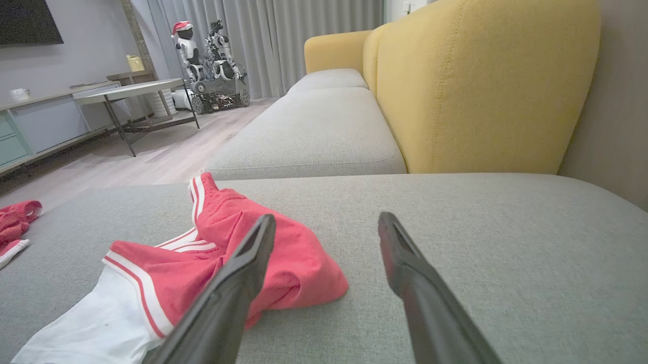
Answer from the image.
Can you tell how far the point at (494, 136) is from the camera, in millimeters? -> Roughly 518 mm
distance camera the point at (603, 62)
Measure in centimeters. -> Roughly 45.2 cm
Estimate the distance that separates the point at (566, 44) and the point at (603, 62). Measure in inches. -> Roughly 3.6 in
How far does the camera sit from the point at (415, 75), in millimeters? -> Roughly 625 mm
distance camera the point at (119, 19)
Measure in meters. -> Roughly 2.843 m
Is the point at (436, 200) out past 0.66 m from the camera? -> No
